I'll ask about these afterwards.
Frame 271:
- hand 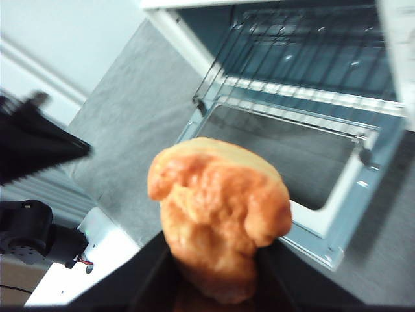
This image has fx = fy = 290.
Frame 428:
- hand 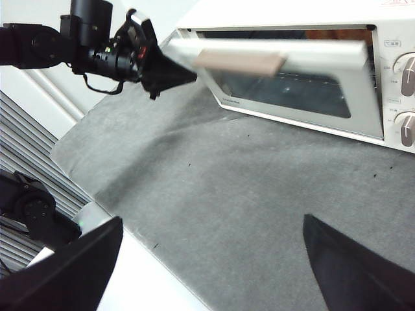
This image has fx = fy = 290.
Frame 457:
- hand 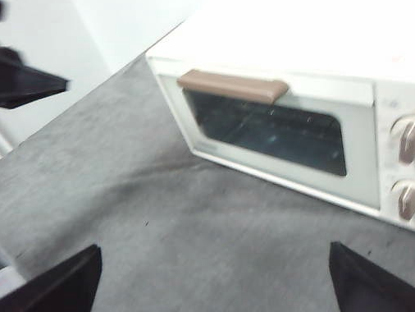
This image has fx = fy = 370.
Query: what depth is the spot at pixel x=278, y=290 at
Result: It's 0.40 meters away.
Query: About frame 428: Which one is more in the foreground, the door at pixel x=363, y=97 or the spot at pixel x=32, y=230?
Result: The door at pixel x=363, y=97 is closest.
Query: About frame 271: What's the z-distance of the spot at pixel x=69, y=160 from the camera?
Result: It's roughly 0.27 meters from the lens.
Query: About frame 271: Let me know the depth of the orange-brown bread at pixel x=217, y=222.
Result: It's roughly 0.08 meters from the lens.
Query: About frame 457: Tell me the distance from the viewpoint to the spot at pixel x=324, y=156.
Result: I'd say 0.40 meters.
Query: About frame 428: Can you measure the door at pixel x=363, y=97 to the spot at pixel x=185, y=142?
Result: Best guess: 0.35 meters.
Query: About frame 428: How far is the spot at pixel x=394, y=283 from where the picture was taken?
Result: About 0.07 meters.
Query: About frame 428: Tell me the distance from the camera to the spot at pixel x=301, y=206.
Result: 0.40 meters.
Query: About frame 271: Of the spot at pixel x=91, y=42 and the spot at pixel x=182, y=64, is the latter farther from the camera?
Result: no
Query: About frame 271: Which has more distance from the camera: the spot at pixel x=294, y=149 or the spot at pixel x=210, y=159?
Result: Probably the spot at pixel x=294, y=149.
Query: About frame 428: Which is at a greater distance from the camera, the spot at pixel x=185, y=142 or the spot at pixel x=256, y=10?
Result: Looks like the spot at pixel x=185, y=142.
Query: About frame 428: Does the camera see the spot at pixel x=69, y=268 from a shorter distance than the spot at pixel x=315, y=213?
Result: yes
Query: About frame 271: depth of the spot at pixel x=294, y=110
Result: The camera is 0.40 meters from the spot at pixel x=294, y=110.
